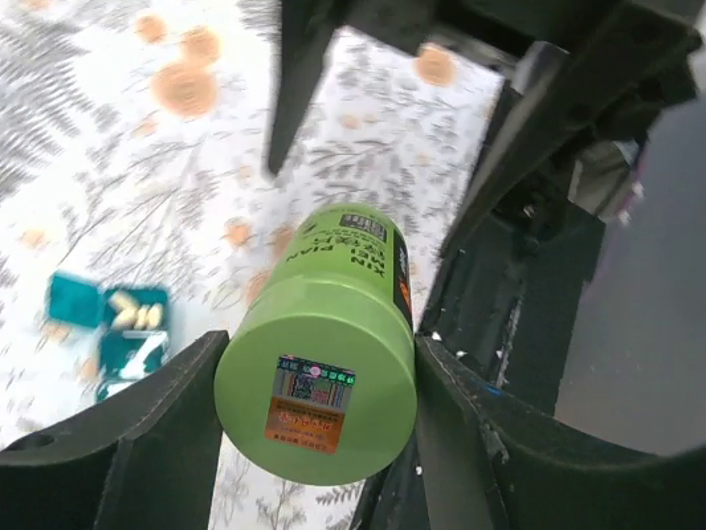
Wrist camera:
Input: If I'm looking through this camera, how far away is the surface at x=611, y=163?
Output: Its depth is about 501 millimeters.
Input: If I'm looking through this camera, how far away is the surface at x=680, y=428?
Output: Its depth is about 459 millimeters.
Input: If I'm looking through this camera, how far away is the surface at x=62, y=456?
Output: Its depth is about 60 millimeters.
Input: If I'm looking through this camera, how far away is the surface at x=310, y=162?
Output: Its depth is about 405 millimeters.
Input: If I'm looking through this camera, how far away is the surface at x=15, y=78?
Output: Its depth is about 346 millimeters.
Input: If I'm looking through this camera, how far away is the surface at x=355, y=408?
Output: Its depth is about 121 millimeters.
